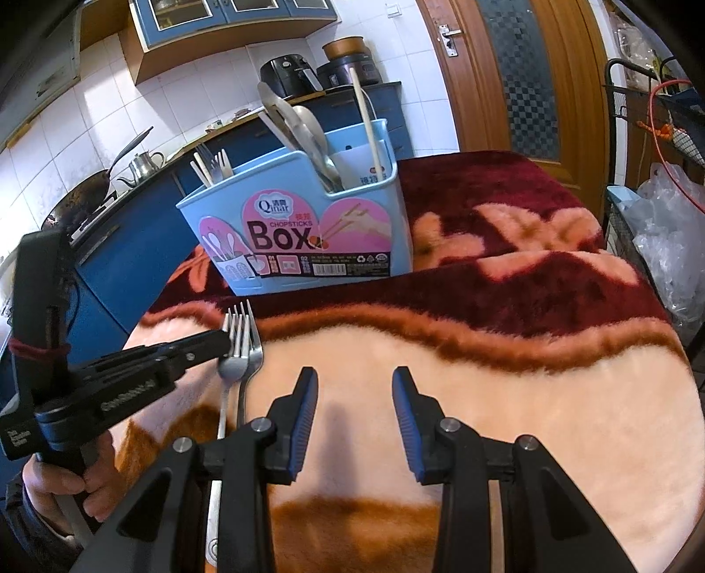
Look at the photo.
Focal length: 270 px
I'm wondering how far the blanket near <485, 375> is from pixel <422, 288>.
(A) 1.1 centimetres (B) 7.9 centimetres (C) 2.1 centimetres (D) 4.1 centimetres
(B) 7.9 centimetres
How much extra distance from the camera does pixel <349, 390> have compared with the blanket near <485, 375>?
(A) 3.1 centimetres (B) 4.7 centimetres (C) 2.0 centimetres (D) 7.2 centimetres
(C) 2.0 centimetres
Say which is more distant from the camera: pixel <422, 288> or pixel <397, 347>.
(A) pixel <397, 347> (B) pixel <422, 288>
(B) pixel <422, 288>
Pixel <161, 224> and pixel <397, 347>: distance?
(A) 50.9 centimetres (B) 73.8 centimetres
(B) 73.8 centimetres
Pixel <228, 130> is how far from the camera?
(A) 60.4 centimetres (B) 128.7 centimetres (C) 274.0 centimetres (D) 583.5 centimetres
(A) 60.4 centimetres
distance camera pixel <294, 509>
(A) 5.0 centimetres (B) 10.2 centimetres
(B) 10.2 centimetres
What depth would a depth sensor at the camera report for pixel <161, 224>?
(A) 82.8 centimetres (B) 58.1 centimetres (C) 118.1 centimetres (D) 168.3 centimetres
(B) 58.1 centimetres
How far away does pixel <131, 250> sit from the point where this was shot?
(A) 26.6 centimetres (B) 53.1 centimetres
(B) 53.1 centimetres
